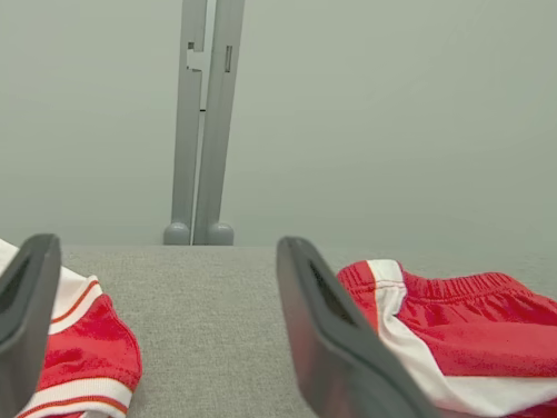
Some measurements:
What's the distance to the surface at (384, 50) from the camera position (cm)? about 80.0 cm
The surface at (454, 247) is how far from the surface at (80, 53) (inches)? about 26.3 in
